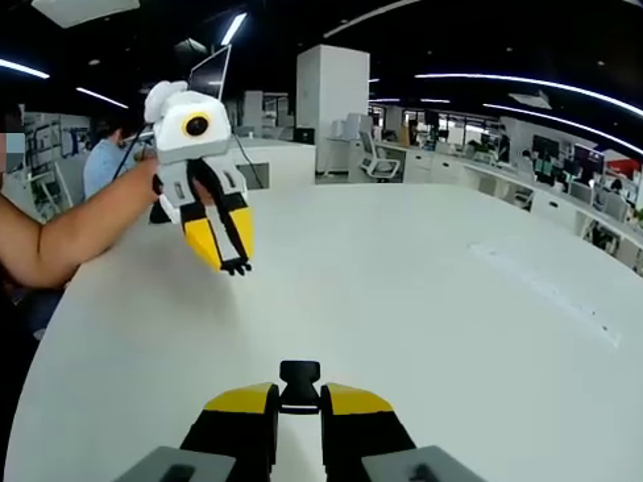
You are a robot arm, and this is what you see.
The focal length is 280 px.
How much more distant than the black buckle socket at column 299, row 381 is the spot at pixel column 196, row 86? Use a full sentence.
From the viewpoint, the spot at pixel column 196, row 86 is farther than the black buckle socket at column 299, row 381 by approximately 67.4 cm.
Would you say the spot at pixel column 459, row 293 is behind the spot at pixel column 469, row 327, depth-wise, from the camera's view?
Yes.
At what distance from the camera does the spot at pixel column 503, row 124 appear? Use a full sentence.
Along the camera's viewing axis, the spot at pixel column 503, row 124 is 400.0 cm out.
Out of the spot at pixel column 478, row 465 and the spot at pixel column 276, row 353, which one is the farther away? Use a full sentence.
Depth comparison of the spot at pixel column 478, row 465 and the spot at pixel column 276, row 353: the farther is the spot at pixel column 276, row 353.
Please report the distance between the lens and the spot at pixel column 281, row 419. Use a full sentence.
The range from the camera to the spot at pixel column 281, row 419 is 15.1 cm.
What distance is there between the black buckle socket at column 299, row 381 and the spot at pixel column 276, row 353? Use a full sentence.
The distance separating the black buckle socket at column 299, row 381 and the spot at pixel column 276, row 353 is roughly 8.8 cm.
